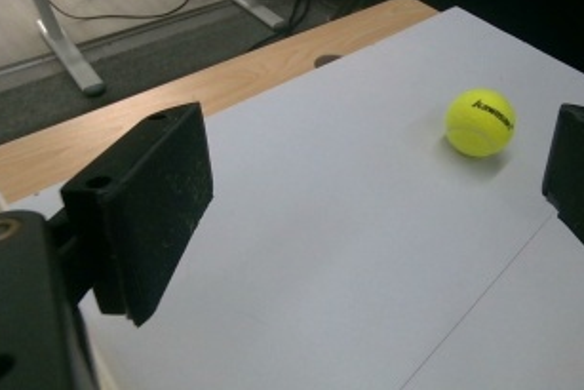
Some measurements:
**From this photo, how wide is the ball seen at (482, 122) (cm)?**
6.3 cm

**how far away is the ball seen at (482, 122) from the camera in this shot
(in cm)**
37.9 cm

